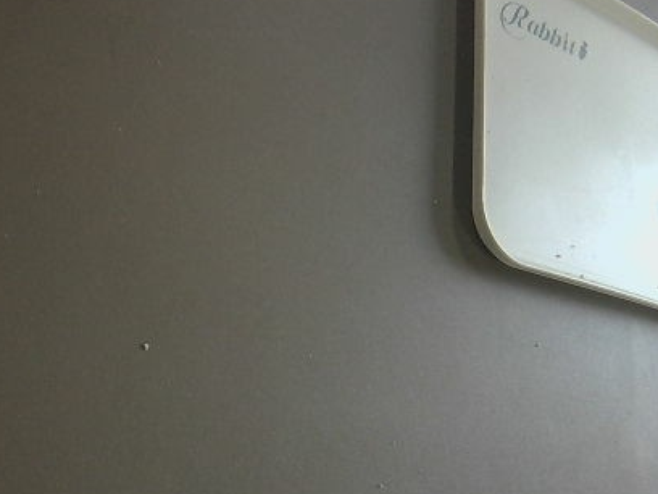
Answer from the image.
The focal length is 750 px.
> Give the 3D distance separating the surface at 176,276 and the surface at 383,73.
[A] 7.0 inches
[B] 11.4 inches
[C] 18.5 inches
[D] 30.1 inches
A
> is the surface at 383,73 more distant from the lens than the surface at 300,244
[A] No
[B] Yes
B
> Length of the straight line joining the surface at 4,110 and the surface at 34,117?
0.5 inches
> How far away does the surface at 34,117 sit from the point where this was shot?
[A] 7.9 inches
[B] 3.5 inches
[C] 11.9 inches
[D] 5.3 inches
C
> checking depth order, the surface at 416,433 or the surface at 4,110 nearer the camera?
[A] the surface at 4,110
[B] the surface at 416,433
A
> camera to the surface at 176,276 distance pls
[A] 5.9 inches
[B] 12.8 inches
B
